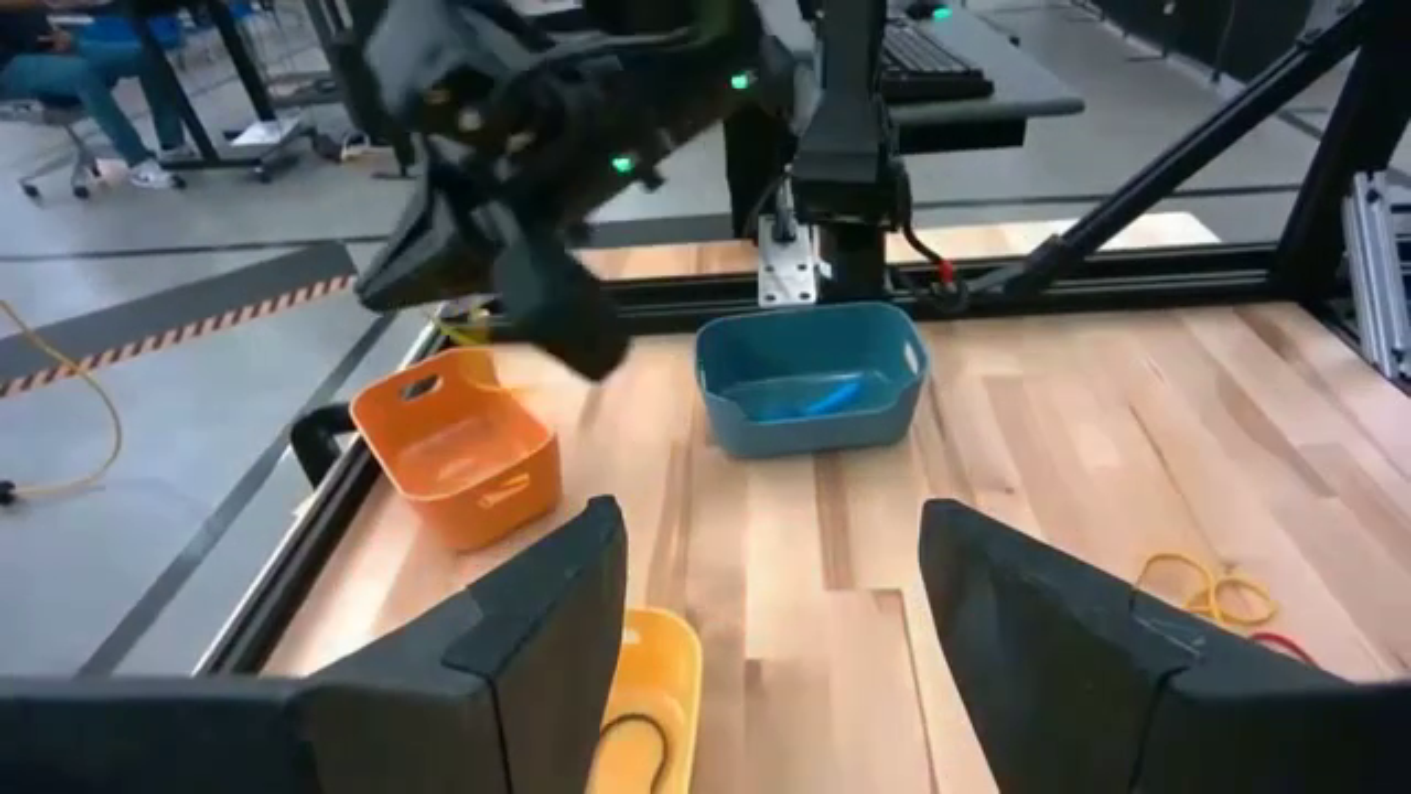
Q: Estimate the orange basket's real width, not how big it looks in the image.
A. 12 mm B. 104 mm C. 24 mm D. 50 mm
A: B
Q: Could you estimate how far the orange basket is from the camera?
A. 287 mm B. 529 mm C. 155 mm D. 975 mm
A: B
